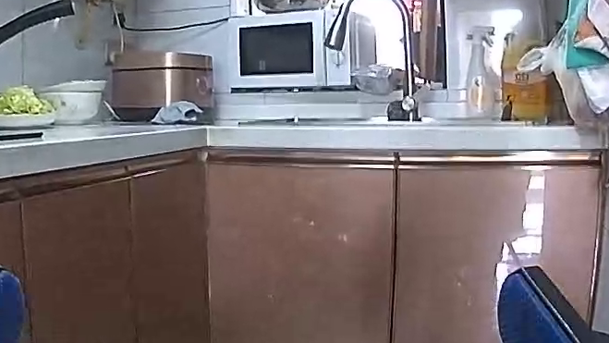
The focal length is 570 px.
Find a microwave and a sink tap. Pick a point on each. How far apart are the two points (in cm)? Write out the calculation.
Microwave: at (277, 51), depth ≈ 183.2 cm
Sink tap: at (406, 104), depth ≈ 152.1 cm
Gap across the image ≈ 38.4 cm
Depth gap = 183.2 − 152.1 = 31.1 cm
Distance = √(gap across the image² + depth gap²) = √(38.4² + 31.1²) = 49.4 cm
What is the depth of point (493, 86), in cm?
158.4
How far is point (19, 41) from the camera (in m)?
1.511
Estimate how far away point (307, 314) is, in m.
1.253
